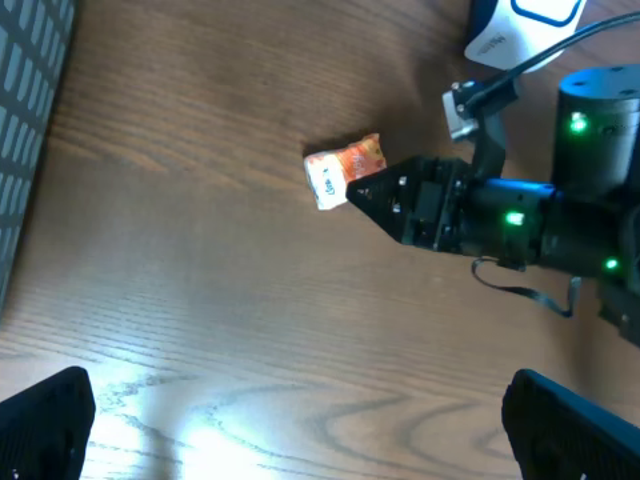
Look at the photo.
Is the spot at pixel (542, 55) nearer to the point the photo was taken from than the orange packet at (343, 168)? Yes or no?
Yes

distance from camera to the spot at pixel (523, 195)? Use a full sentence.
The distance from the camera to the spot at pixel (523, 195) comes out to 285 mm.

Which lies at the greater depth: the spot at pixel (494, 42) or the spot at pixel (58, 348)? Use a full sentence.
Ranking the spot at pixel (494, 42) and the spot at pixel (58, 348) by depth, the farther comes out as the spot at pixel (494, 42).

In terms of distance to the camera, which is greater: the spot at pixel (356, 427) or the spot at pixel (592, 344)? Use a full sentence.
Comparing how far the spot at pixel (356, 427) and the spot at pixel (592, 344) are from the camera, the farther is the spot at pixel (592, 344).

At what distance from the camera does the spot at pixel (91, 232) appear? Use a full sentence.
The distance between the lens and the spot at pixel (91, 232) is 374 mm.

